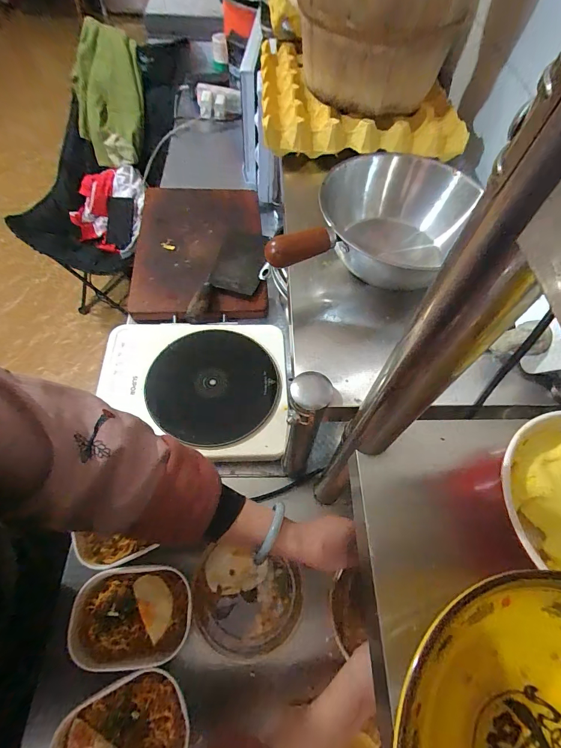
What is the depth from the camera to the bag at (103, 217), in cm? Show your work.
Edge pixels: (123, 165), (123, 258)
Physical span parallel to the image plane ≈ 37.5 cm
Span in pixels = 258 - 165 = 93 px
Focal length ≈ 350 px
Depth = focal length * physical span / span in pixels = 350 * 37.5 / 93 = 141.1 cm
